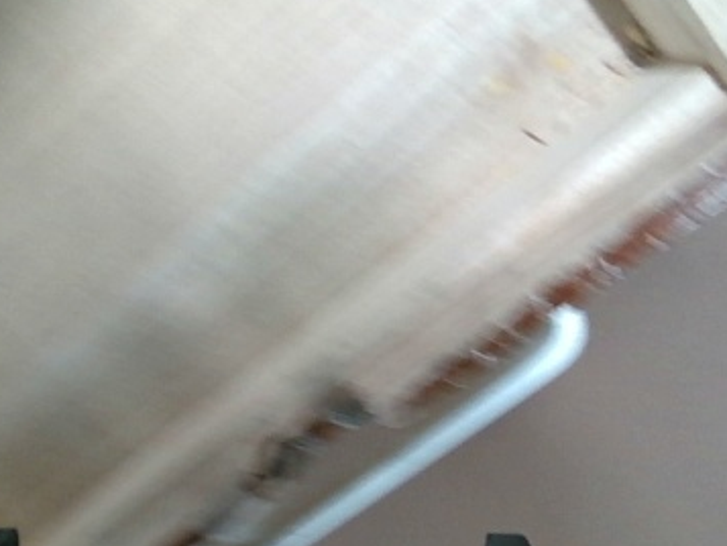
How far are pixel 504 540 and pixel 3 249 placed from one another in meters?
0.22

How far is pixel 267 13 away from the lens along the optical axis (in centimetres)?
25.5

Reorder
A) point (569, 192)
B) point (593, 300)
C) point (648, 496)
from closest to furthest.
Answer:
point (569, 192) < point (593, 300) < point (648, 496)

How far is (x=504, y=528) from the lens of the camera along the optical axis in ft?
1.43

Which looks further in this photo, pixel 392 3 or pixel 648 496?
pixel 648 496

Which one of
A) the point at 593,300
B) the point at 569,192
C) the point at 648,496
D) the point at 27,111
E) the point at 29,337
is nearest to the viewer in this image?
the point at 569,192

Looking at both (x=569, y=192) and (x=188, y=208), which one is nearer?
(x=569, y=192)

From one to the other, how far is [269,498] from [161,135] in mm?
127

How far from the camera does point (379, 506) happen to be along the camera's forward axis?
435 mm

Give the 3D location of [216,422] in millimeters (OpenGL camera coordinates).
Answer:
(-53, -54, -284)

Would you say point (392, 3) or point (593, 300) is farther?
point (593, 300)

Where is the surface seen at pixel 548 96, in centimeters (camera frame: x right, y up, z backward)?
(6.1, 5.8, -26.5)

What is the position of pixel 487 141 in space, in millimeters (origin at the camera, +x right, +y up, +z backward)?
(41, 44, -269)

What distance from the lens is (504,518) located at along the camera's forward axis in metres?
0.43

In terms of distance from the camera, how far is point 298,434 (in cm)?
24.6

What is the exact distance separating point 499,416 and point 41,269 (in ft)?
0.80

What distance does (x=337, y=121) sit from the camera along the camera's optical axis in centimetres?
26.7

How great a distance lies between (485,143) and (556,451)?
0.21 m

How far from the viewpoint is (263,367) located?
292 mm

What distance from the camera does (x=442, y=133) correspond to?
0.27 meters

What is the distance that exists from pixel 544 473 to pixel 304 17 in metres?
0.28

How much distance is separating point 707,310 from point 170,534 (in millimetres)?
280

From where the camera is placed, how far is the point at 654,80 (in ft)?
0.82
